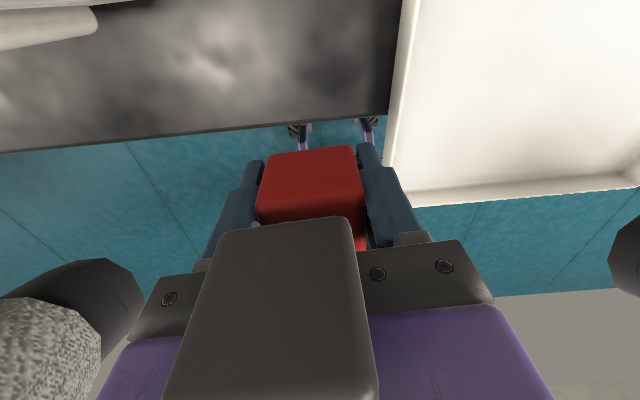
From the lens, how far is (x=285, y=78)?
0.24 metres

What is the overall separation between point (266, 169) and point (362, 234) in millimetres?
62

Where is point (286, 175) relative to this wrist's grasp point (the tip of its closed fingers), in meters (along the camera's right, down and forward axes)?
(-0.012, 0.007, -0.032)

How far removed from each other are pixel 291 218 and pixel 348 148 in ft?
0.17

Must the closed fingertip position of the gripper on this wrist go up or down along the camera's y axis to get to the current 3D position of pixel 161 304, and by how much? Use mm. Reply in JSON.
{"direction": "down", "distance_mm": 49}

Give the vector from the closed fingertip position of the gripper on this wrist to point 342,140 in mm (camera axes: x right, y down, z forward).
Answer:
(123, -293, 1135)

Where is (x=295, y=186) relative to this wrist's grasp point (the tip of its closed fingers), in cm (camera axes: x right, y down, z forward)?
(-0.7, 1.3, -4.0)

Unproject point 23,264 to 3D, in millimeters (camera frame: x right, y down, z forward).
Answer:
(-2245, 488, 1863)

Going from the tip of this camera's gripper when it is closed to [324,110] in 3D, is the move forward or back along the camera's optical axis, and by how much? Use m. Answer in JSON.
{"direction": "forward", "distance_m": 0.108}

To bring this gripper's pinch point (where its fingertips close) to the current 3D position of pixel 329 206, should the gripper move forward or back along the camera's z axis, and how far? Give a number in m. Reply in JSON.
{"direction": "back", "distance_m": 0.047}

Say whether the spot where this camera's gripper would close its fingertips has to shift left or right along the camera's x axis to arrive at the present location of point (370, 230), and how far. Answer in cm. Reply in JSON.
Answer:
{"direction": "right", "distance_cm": 3.0}

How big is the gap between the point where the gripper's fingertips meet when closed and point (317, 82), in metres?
0.13

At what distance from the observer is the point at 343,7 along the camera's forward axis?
209mm

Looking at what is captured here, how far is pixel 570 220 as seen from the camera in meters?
1.75

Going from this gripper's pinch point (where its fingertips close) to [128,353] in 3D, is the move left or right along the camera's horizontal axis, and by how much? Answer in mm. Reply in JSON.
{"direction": "left", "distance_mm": 43}

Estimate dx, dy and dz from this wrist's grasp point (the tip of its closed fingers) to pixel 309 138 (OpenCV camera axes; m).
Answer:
(-0.050, -0.300, 1.121)

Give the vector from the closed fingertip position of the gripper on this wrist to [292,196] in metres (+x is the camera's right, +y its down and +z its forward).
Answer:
(-0.008, 0.017, -0.045)

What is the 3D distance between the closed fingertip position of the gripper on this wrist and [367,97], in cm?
14.4

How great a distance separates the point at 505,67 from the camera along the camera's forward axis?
0.770 feet

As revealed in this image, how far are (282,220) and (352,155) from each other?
52 mm
